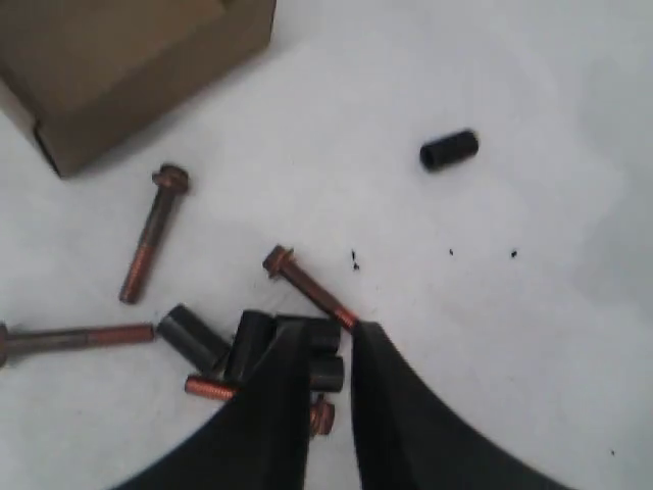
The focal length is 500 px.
* **depth margin the clustered sleeves seen at (193, 339) over the spot at (229, 466):** 7.5in.
* **camera depth of the spot at (609, 69):** 16.2in.
* **closest to lens, the spot at (557, 247) or the spot at (74, 165):** The spot at (74, 165).
* **the spot at (460, 96) depth value:** 14.5in.
* **the spot at (144, 77) depth value:** 10.4in.
* **spatial distance the spot at (609, 69) to the clustered sleeves seen at (193, 339):** 15.0in.
